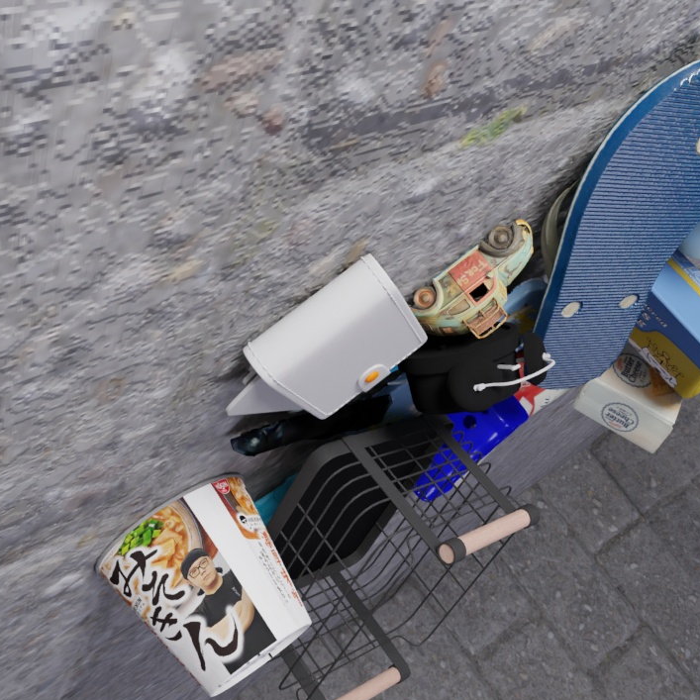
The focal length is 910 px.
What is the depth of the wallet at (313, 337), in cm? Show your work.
Opposite edges: (229, 415), (398, 288)
True size ≈ 12.4 cm
Apparent size = √((398 − 229)² + (415 − 288)²) = 211 px
Depth = focal length × true size / apparent size = 910 × 12.4 / 211 = 53.5 cm
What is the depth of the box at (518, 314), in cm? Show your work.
Opposite edges: (379, 421), (542, 300)
True size ≈ 16.9 cm
Apparent size = √((542 − 379)² + (421 − 300)²) = 203 px
Depth = focal length × true size / apparent size = 910 × 16.9 / 203 = 75.8 cm
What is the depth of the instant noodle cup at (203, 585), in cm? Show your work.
Opposite edges: (156, 507), (268, 660)
True size ≈ 13.9 cm
Apparent size = √((268 − 156)² + (660 − 507)²) = 190 px
Depth = focal length × true size / apparent size = 910 × 13.9 / 190 = 66.6 cm
